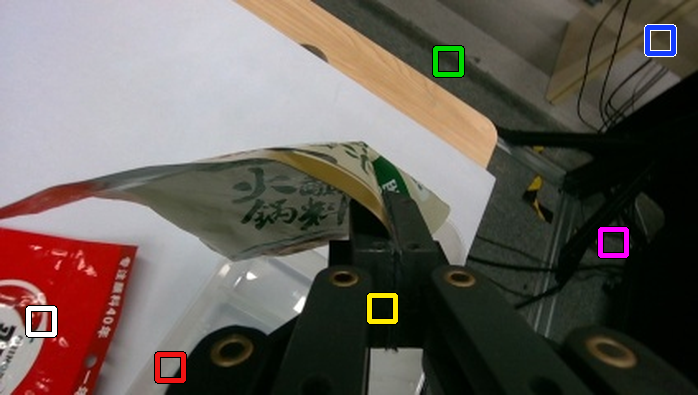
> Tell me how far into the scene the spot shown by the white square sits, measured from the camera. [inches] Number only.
9.5
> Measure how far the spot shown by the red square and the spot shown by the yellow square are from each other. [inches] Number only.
9.5
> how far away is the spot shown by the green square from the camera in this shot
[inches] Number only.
52.9
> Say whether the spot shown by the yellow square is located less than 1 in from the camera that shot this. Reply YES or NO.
NO
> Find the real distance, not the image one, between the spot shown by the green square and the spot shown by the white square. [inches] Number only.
54.4
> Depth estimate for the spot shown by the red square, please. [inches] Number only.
10.1
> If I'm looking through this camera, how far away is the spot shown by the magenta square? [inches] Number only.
49.8
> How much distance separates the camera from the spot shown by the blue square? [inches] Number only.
42.9
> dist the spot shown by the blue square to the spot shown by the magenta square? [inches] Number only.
26.3
